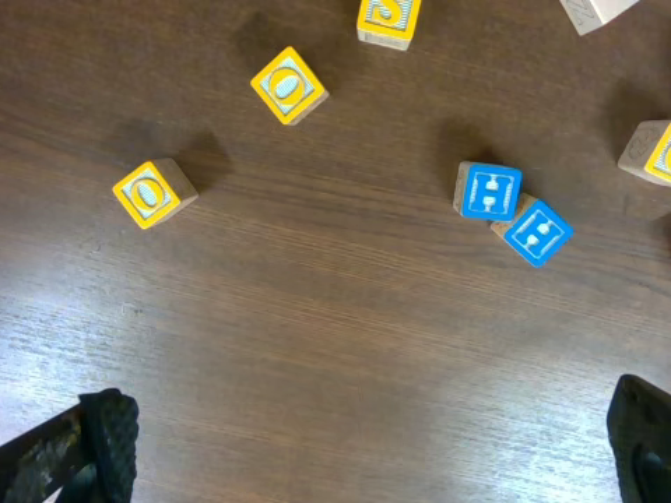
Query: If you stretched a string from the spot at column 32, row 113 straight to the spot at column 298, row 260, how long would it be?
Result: approximately 19.3 cm
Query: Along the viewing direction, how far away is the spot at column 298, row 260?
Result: approximately 30.7 cm
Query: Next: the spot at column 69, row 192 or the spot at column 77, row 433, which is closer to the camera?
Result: the spot at column 77, row 433
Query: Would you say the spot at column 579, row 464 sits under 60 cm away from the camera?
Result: yes
